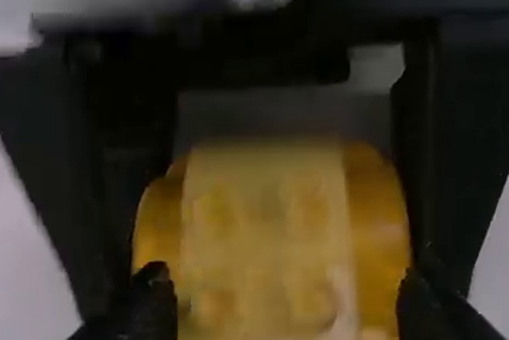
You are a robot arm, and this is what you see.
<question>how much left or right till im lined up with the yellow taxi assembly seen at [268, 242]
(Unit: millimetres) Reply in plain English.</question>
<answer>Relative to the jaws, the side-to-side position of the yellow taxi assembly seen at [268, 242] is 3 millimeters to the left.</answer>
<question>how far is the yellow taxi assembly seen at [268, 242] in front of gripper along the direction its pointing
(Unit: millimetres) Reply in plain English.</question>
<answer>The approach depth from the fingertips to the yellow taxi assembly seen at [268, 242] is about 11 millimeters.</answer>
